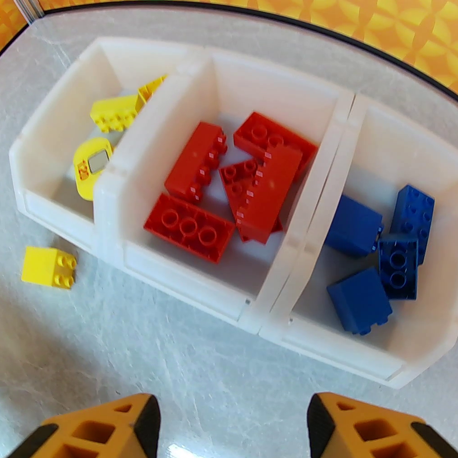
Which way could the blue lego near 360,301 slide in the image and risk hitting the red studded plastic brick near 178,221, left or right?
left
Reading the photo as a north-up map, which of the red studded plastic brick near 178,221 or the blue lego near 360,301 would you reach first when walking in from its southern edge?
the blue lego
Scanning the photo from left to right, which object comes up first: the red studded plastic brick near 178,221 or the blue lego near 360,301?
the red studded plastic brick
To centre the yellow lego near 47,266 in the next shot, should the wrist yaw right or left?
left
